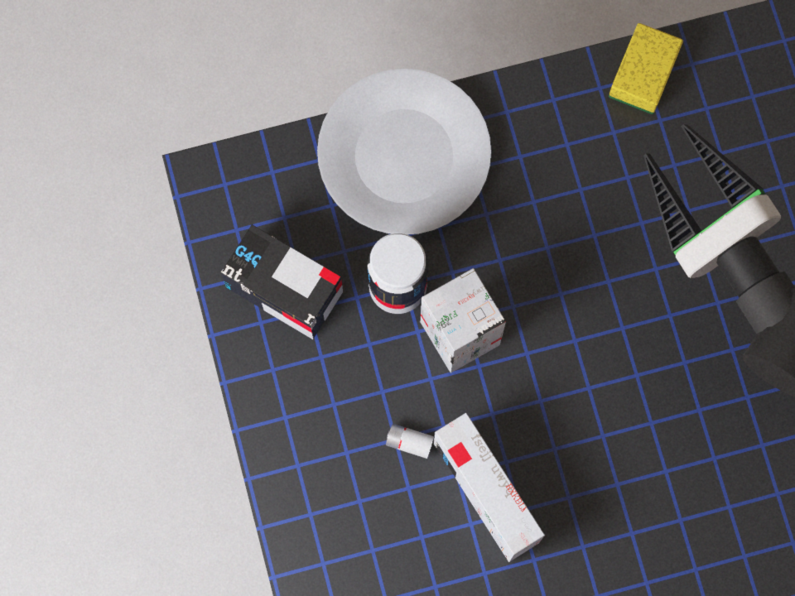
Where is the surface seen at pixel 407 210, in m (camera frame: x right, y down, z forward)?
(0.011, -0.102, 2.241)

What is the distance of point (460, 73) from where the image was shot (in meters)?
3.023

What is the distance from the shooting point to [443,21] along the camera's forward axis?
3.043m

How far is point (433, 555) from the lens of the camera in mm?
2159

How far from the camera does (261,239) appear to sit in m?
2.162

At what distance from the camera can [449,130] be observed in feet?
7.434

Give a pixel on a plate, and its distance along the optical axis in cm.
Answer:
(404,151), 226.1 cm

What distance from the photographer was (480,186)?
2.231 metres

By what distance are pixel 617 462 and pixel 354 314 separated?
347 mm

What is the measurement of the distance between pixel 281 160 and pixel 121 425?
78.0 centimetres

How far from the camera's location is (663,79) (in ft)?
7.374

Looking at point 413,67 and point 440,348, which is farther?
point 413,67

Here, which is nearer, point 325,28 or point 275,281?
point 275,281

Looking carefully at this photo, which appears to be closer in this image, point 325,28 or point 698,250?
point 698,250

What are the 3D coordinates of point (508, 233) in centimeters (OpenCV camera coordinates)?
(13.1, -7.5, 224.3)

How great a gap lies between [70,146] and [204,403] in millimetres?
463

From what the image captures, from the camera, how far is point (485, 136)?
224.6 centimetres

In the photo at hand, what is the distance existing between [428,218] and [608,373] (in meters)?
0.275

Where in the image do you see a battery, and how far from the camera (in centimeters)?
(409, 440), 216.2 centimeters
